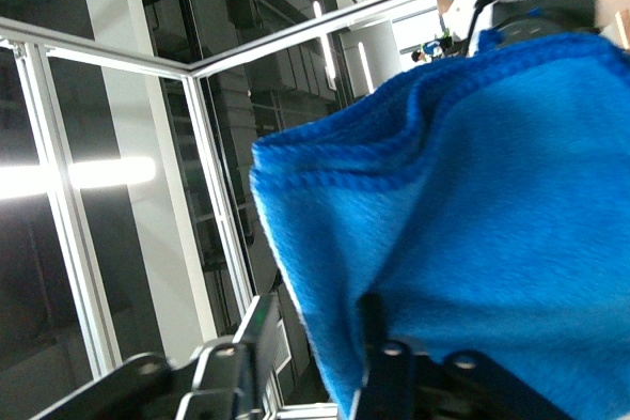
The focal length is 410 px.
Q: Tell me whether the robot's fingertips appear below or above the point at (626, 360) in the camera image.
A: Above
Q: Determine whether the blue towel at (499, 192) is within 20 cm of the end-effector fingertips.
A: Yes
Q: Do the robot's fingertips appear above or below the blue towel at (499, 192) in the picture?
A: Below
